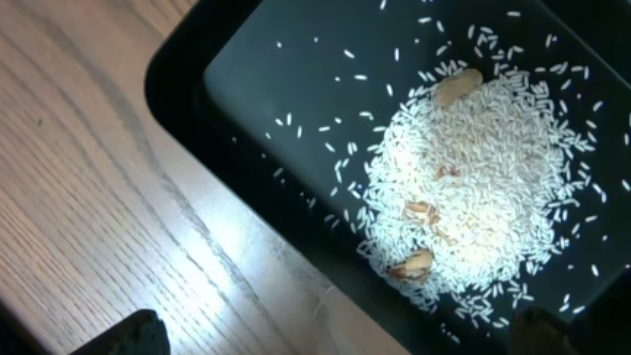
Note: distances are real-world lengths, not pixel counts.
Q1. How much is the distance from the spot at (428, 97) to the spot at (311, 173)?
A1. Estimated: 0.077 m.

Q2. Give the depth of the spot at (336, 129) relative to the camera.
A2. 0.263 m, roughly.

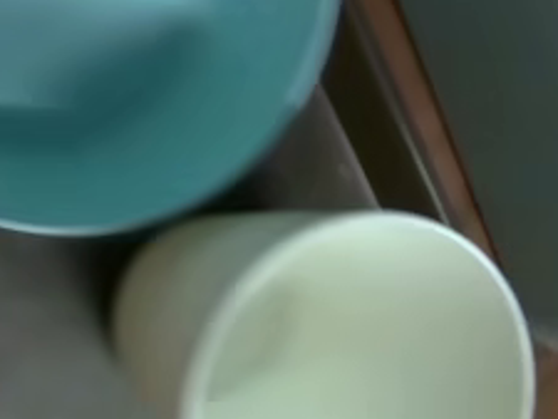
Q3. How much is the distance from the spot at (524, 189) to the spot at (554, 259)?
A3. Estimated: 0.023 m.

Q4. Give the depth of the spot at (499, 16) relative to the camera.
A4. 0.221 m, roughly.

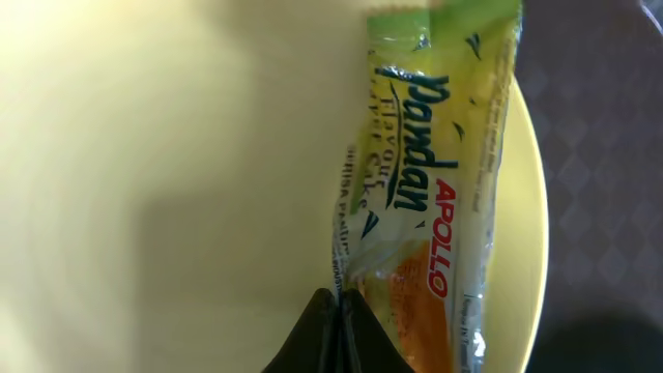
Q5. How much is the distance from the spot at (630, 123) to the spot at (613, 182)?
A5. Estimated: 0.027 m.

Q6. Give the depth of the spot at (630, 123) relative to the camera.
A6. 0.138 m, roughly.

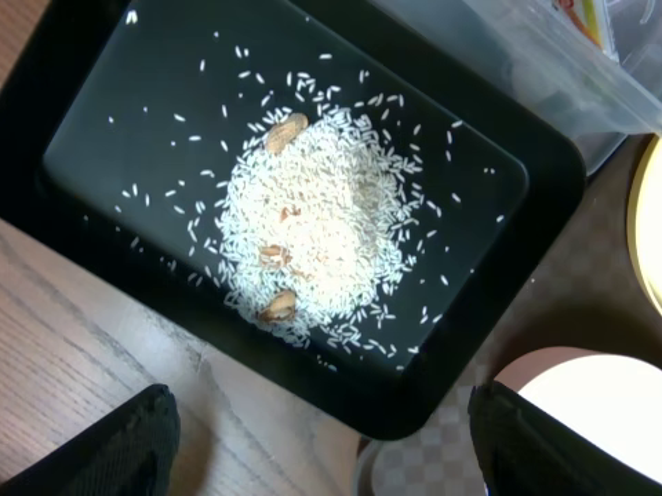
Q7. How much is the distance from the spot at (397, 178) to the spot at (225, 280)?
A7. Estimated: 0.118 m.

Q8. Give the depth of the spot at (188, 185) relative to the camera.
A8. 0.256 m, roughly.

